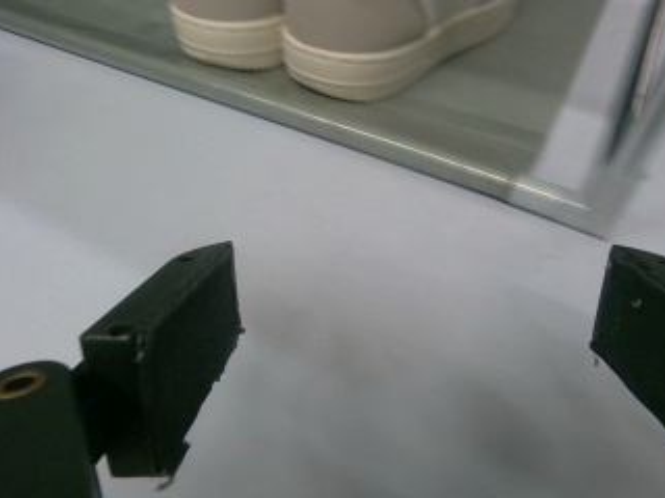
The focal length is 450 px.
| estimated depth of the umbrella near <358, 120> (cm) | no umbrella in this image |
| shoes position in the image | <368, 40> |
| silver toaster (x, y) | not in frame |
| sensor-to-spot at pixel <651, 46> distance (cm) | 21 |
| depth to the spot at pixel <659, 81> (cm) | 11 |
